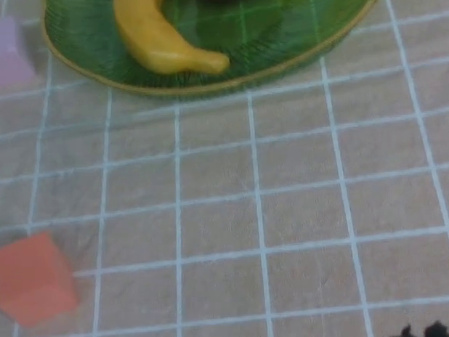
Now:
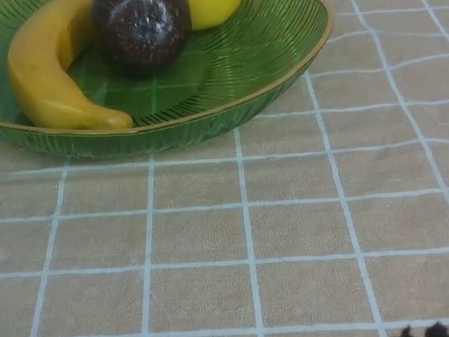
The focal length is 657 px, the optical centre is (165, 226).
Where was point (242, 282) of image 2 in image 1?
[335, 199]
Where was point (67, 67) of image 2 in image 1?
[162, 4]
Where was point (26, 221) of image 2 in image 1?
[155, 159]
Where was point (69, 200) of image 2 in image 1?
[185, 136]
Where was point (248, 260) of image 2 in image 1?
[339, 180]
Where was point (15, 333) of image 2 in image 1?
[165, 254]
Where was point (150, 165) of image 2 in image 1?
[247, 97]
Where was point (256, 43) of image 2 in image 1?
out of view
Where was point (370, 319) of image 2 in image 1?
[441, 224]
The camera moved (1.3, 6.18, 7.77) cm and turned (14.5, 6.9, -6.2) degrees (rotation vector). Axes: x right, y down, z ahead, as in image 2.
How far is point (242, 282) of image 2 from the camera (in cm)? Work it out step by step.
Same point in image 1: (335, 199)
Lens distortion: small
With the camera's turn undone = (335, 199) rotated by (-14.5, -6.9, 6.2) degrees = (249, 380)
Parallax in y = 380 - 282 = 98 px
Pixels from centre = 380 - 226 = 154 px
Depth = (focal length * move down - pixels from centre * move ahead) / parallax = (657 * 6.18 - 154 * 7.77) / 98 = (4060.26 - 1196.58) / 98 = 2863.68 / 98 = 29.2 cm
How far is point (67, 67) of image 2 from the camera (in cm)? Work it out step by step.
Same point in image 1: (162, 4)
Lens distortion: small
With the camera's turn undone = (162, 4) rotated by (-14.5, -6.9, 6.2) degrees = (99, 174)
Parallax in y = 174 - 67 = 107 px
Pixels from centre = 174 - 226 = -52 px
Depth = (focal length * move down - pixels from centre * move ahead) / parallax = (657 * 6.18 - (-52) * 7.77) / 107 = (4060.26 - (-404.04)) / 107 = 4464.3 / 107 = 41.7 cm
